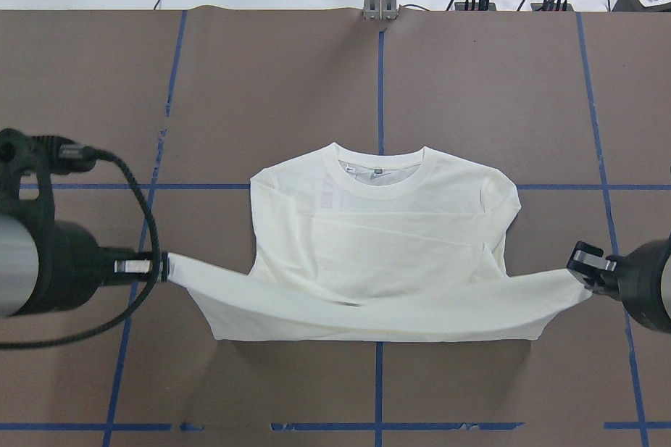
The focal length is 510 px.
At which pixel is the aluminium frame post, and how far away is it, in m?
(380, 3), 0.991 m
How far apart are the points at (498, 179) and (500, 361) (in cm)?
31.6
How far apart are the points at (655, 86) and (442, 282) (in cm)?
58.4
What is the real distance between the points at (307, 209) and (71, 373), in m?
0.444
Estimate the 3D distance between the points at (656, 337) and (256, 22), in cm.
94.6
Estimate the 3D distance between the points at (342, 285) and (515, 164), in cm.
38.3
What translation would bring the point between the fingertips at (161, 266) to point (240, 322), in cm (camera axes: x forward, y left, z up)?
16.9, -3.1, -8.4
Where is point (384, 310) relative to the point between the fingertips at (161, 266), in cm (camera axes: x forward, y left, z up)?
11.0, -23.2, -6.0
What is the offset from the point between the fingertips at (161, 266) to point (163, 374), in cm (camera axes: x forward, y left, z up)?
24.9, 11.1, -17.7
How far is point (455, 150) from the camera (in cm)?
93.0
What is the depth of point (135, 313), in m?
0.815
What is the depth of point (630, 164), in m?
0.923
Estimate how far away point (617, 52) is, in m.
1.009
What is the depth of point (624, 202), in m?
0.894
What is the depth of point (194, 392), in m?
0.767
